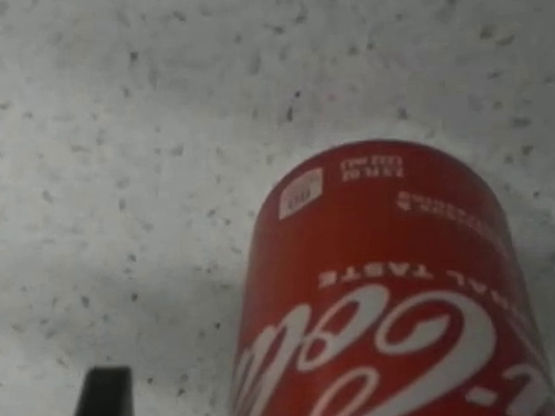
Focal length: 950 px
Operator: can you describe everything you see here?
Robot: a red soda can with white lettering sits on a pale speckled surface, and its text appears upside down. a blurry dark shape pokes in at the bottom edge, left of the can. the rest of the surface looks empty.
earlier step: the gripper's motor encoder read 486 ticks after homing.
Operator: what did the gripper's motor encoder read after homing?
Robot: 486 ticks
Operator: How much is the distance from the can at (395, 354) to pixel (185, 300)?
Robot: approx. 97 millimeters
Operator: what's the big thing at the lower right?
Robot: it's a red coca-cola can.
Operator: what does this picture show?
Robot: it's a close view of a red coca-cola can on a light, speckled surface, with a dark blurry shape at the bottom edge.
